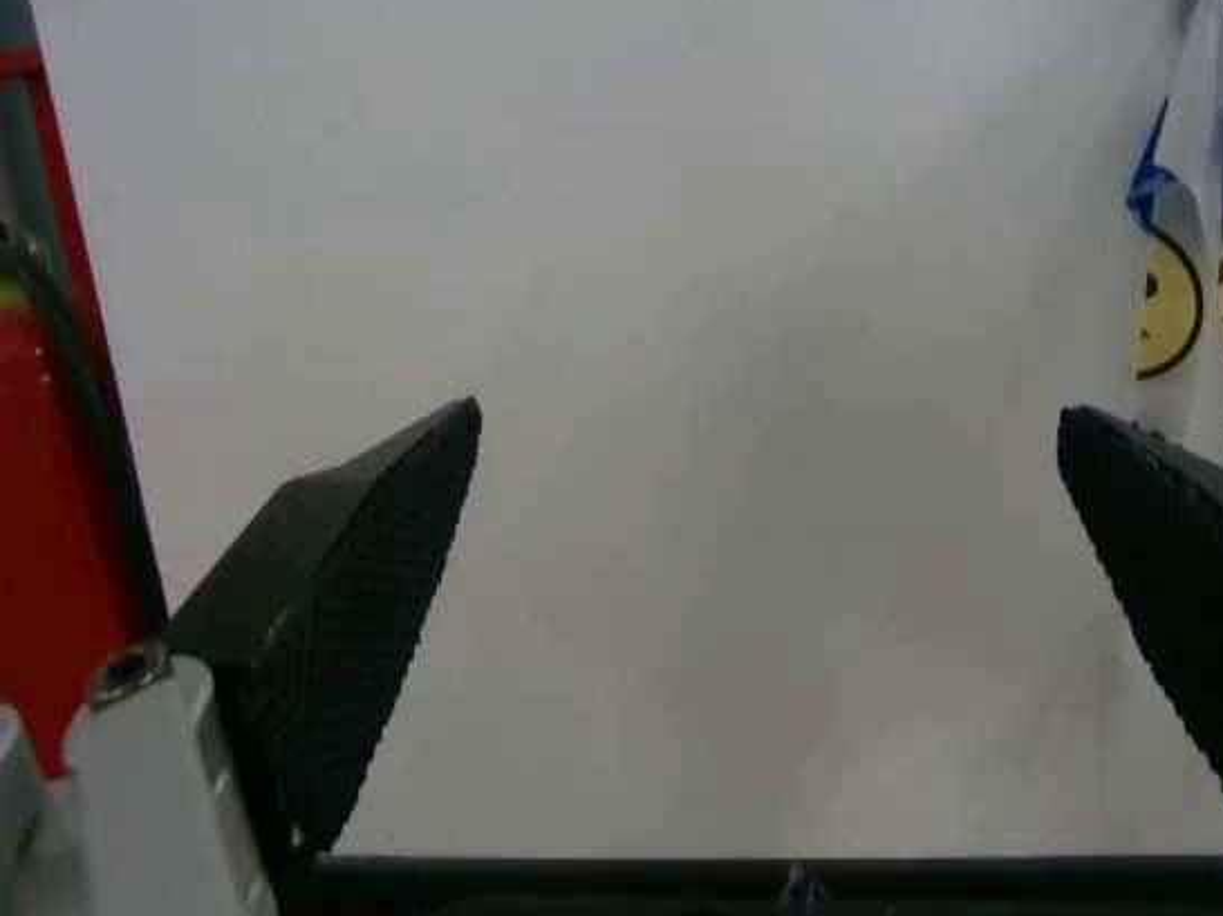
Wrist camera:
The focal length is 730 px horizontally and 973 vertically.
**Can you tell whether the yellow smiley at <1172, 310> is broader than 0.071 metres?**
no

